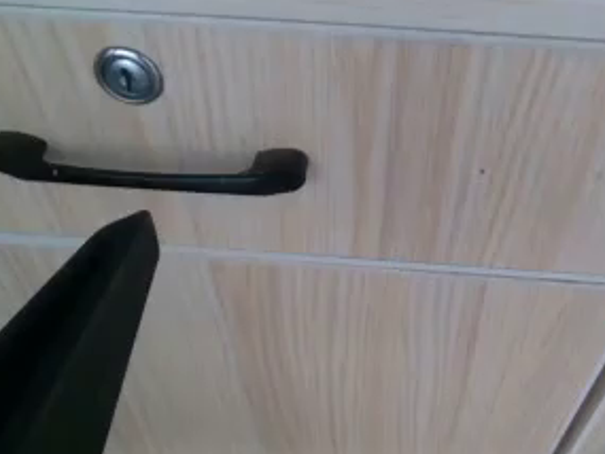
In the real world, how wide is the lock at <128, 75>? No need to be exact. Looks like 3 cm.
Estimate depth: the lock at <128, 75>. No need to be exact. I'd estimate 28 cm.
